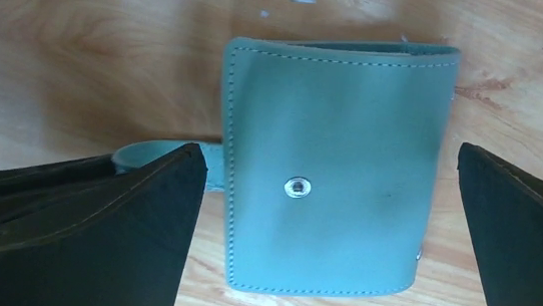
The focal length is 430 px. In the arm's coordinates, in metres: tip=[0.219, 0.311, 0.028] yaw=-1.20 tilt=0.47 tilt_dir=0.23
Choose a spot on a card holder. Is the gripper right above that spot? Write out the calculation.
Card holder: pixel (337, 107)
Where the gripper would land: (329, 156)
Error right in the image ≈ 0.003 m
Error up in the image ≈ 0.019 m
Image right, in the arm's axes = (cos(yaw), sin(yaw)) = (cos(-1.20), sin(-1.20)) = (0.362, -0.932)
Image up, in the arm's axes = (-sin(yaw), cos(yaw)) = (0.932, 0.362)
Move = error right × image right + error up × image up = 0.003 × (0.362, -0.932) + 0.019 × (0.932, 0.362) = (0.019, 0.004) m
Target = tip + move = (0.219, 0.311) + (0.019, 0.004) = (0.238, 0.315) m
Length of the move = √(0.019² + 0.004²) = 0.019 m
Lined up (within 0.02 m)? 0.019 < 0.02, so yes
